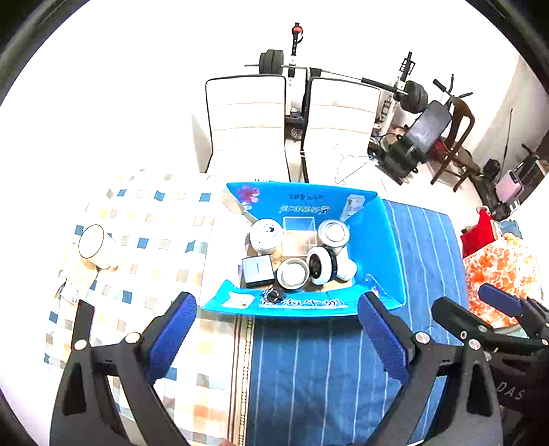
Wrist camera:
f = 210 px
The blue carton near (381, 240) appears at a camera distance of thirty-eight centimetres.
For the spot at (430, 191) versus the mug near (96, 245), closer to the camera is the mug near (96, 245).
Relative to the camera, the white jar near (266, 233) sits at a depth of forty-three centimetres.
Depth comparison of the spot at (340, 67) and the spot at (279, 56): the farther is the spot at (340, 67).
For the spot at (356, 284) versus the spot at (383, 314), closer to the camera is the spot at (383, 314).
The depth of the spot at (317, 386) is thirty-two centimetres.
